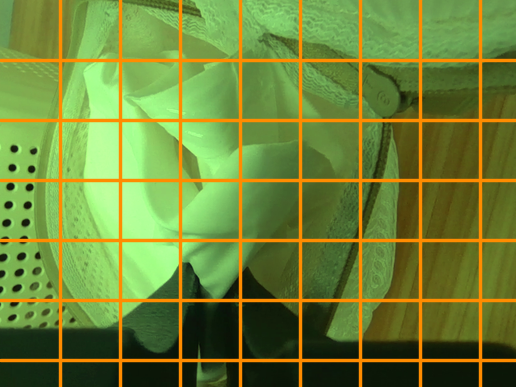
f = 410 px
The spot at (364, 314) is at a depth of 162 mm.
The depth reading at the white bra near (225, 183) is 100 mm.
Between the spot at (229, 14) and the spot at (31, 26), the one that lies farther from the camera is the spot at (31, 26).
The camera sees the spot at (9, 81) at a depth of 212 mm.
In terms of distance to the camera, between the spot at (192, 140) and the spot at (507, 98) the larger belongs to the spot at (507, 98).
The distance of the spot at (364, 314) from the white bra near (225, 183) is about 94 mm.
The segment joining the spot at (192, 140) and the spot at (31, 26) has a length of 471 mm.
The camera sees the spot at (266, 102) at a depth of 118 mm.
